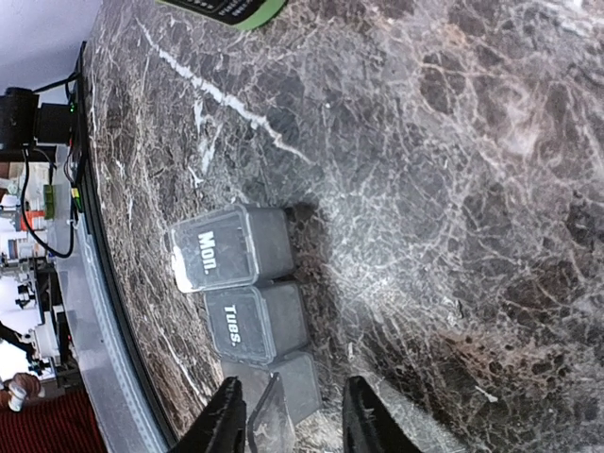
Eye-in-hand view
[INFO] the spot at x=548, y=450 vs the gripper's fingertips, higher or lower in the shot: lower
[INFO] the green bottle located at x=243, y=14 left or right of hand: left
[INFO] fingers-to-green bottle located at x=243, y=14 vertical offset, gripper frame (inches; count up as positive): 5
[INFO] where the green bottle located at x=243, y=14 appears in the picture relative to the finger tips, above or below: above
